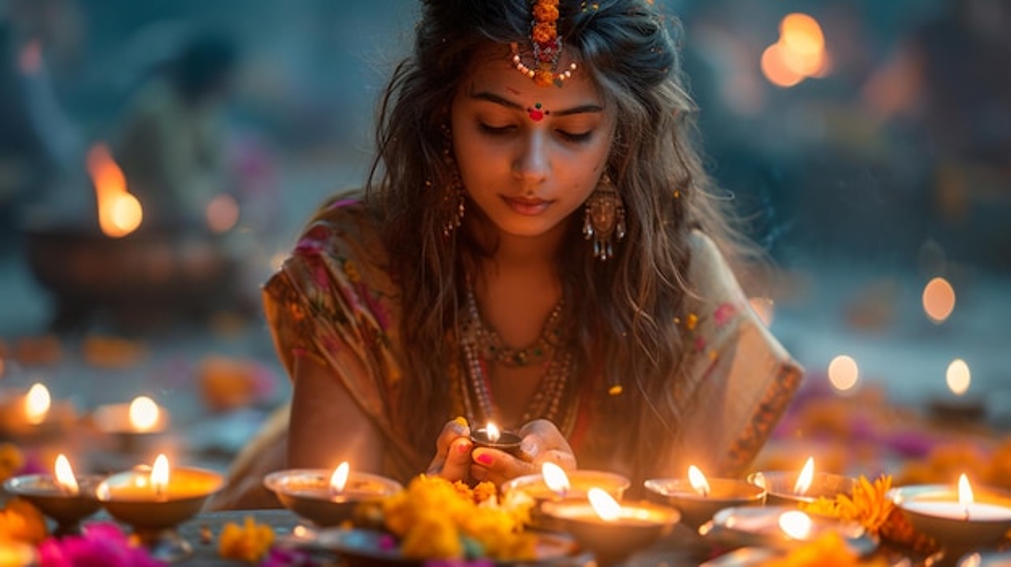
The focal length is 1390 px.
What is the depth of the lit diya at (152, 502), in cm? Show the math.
Opposite edges: (96, 494), (223, 481)
Physical span ≈ 16.1 cm
Span in the image = √((223 - 96)² + (494 - 481)²) = 128 px
Depth = focal length · physical span / span in the image = 1390 · 16.1 / 128 = 174.8 cm
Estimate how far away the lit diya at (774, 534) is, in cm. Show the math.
Opposite edges: (699, 530), (877, 541)
Physical span ≈ 22.5 cm
Span in the image = √((877 - 699)² + (541 - 530)²) = 178 px
Depth = focal length · physical span / span in the image = 1390 · 22.5 / 178 = 175.7 cm
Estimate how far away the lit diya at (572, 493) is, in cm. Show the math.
Opposite edges: (503, 493), (629, 481)
Physical span ≈ 17.1 cm
Span in the image = √((629 - 503)² + (493 - 481)²) = 127 px
Depth = focal length · physical span / span in the image = 1390 · 17.1 / 127 = 187.2 cm
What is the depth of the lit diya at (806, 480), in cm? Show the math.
Opposite edges: (747, 477), (853, 481)
Physical span ≈ 15.8 cm
Span in the image = √((853 - 747)² + (481 - 477)²) = 106 px
Depth = focal length · physical span / span in the image = 1390 · 15.8 / 106 = 207.2 cm
